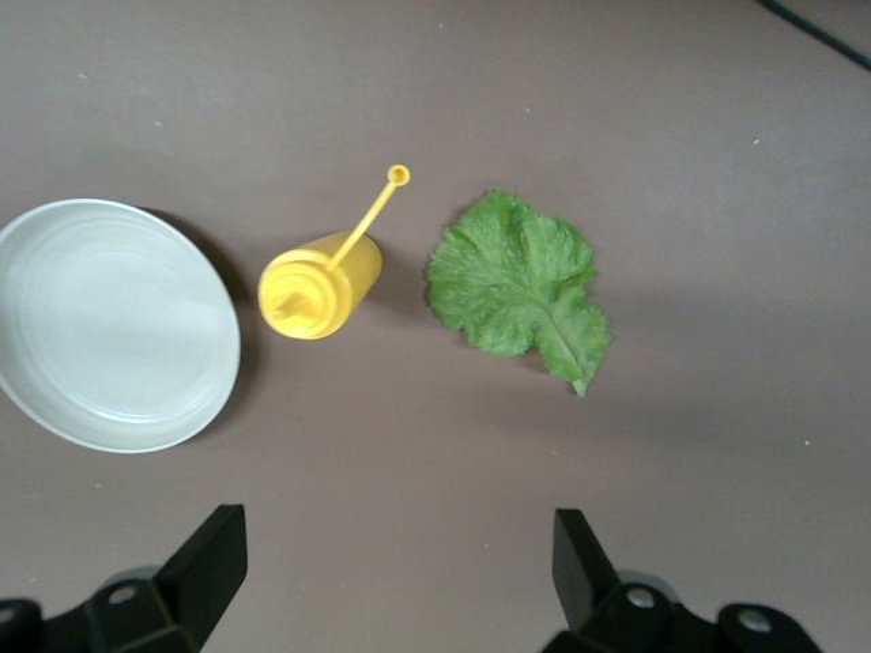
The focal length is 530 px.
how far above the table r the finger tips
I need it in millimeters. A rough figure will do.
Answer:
About 258 millimeters.
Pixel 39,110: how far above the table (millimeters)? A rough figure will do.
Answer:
About 0 millimeters.
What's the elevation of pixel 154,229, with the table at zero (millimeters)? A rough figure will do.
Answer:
About 18 millimeters.
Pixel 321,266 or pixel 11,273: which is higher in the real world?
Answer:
Pixel 321,266.
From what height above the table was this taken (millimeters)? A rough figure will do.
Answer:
About 402 millimeters.
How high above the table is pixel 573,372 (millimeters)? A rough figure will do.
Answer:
About 17 millimeters.
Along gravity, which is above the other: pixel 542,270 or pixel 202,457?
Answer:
Pixel 542,270.
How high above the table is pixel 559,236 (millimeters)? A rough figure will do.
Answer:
About 28 millimeters.
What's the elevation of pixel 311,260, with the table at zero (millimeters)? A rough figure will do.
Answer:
About 138 millimeters.
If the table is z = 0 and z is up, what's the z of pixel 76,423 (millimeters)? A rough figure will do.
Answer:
About 17 millimeters.
